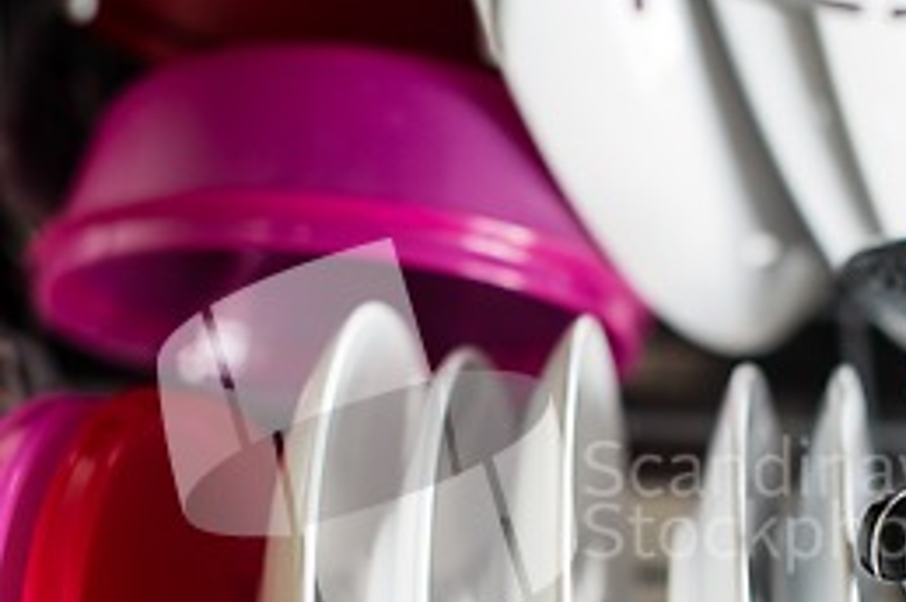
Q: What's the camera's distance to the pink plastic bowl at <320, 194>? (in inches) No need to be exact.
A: about 34in
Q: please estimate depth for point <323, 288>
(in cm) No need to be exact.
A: about 87cm
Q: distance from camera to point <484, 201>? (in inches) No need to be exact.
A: about 35in
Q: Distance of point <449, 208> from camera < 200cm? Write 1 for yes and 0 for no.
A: 1
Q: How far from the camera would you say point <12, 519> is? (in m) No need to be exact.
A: about 0.80m
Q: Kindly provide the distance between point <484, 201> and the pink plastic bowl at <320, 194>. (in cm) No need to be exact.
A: about 5cm
